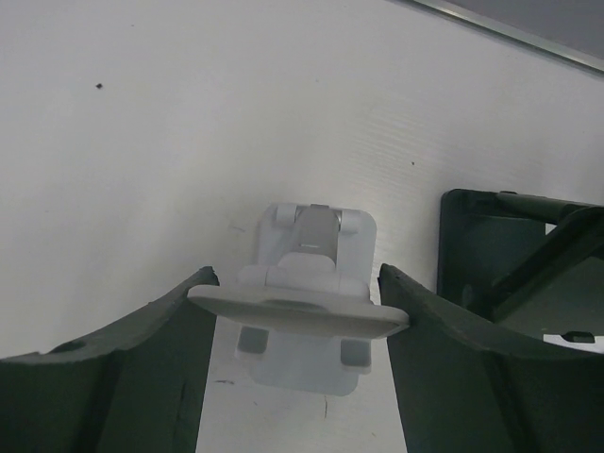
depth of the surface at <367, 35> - 26.7 cm
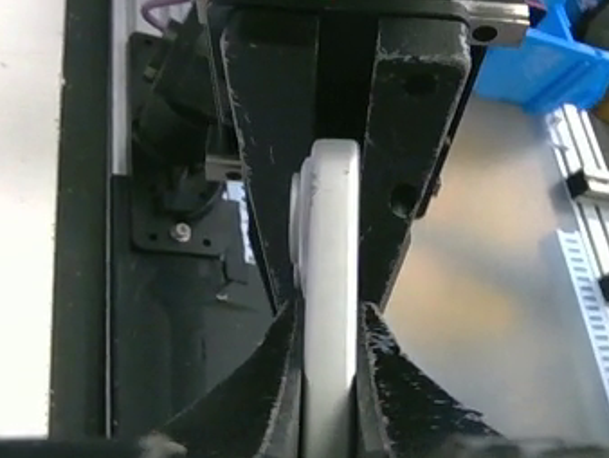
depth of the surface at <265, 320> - 52.8 cm
